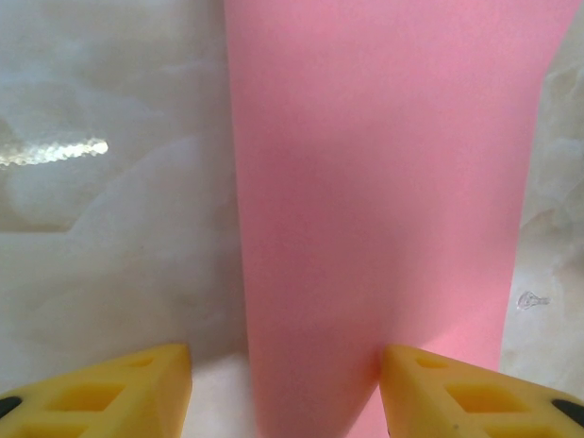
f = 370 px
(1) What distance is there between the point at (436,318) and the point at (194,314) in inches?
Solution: 2.8 in
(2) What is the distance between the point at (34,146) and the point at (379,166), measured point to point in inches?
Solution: 2.9 in
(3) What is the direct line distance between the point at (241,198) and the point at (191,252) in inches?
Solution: 0.7 in
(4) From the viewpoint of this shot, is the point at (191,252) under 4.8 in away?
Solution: yes
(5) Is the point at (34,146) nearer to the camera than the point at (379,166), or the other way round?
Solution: the point at (34,146)
